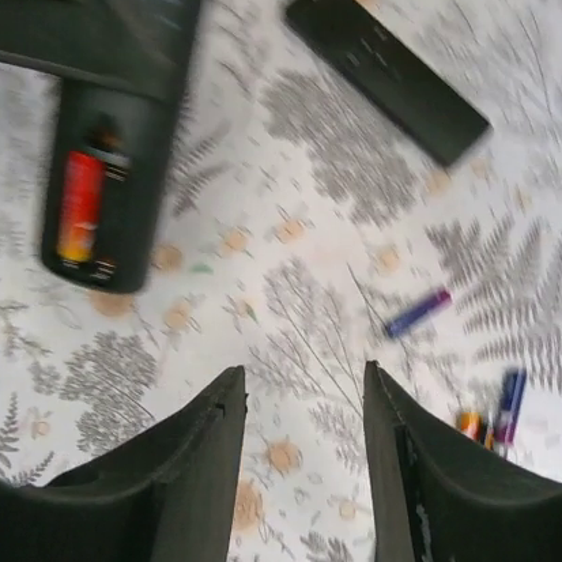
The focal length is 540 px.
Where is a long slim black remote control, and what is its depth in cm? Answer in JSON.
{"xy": [331, 23], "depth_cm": 32.9}
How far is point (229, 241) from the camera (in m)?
0.328
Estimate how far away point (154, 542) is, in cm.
6.1
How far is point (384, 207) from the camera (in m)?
0.327
